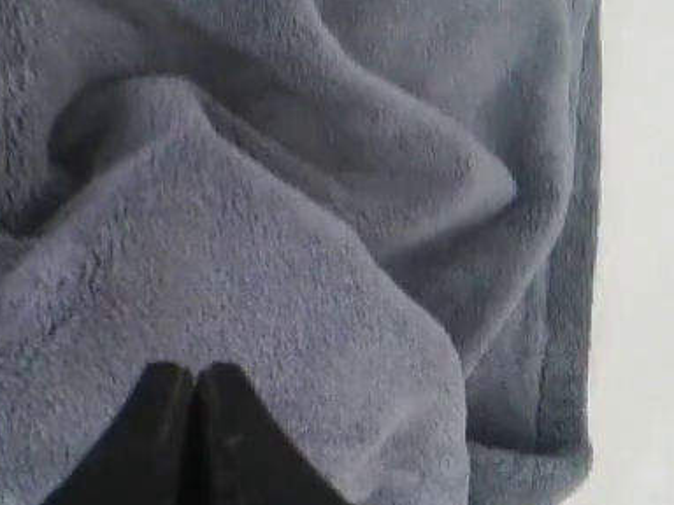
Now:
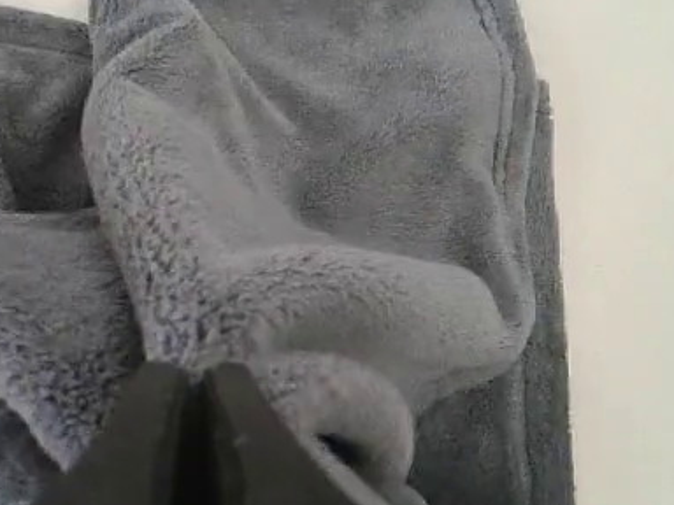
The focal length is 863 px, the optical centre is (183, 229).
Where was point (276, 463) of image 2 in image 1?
on the gripper
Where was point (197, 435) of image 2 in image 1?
on the gripper
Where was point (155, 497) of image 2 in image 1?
on the gripper
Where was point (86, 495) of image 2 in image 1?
on the gripper
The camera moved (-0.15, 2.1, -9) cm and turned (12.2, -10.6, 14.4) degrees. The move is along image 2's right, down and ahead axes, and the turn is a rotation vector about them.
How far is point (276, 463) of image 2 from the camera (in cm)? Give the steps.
In image 1: it moves with the camera, so can't triangulate
Depth by eye ~ 8.8 cm
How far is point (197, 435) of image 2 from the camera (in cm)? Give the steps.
In image 1: it moves with the camera, so can't triangulate
Depth by eye ~ 10.6 cm
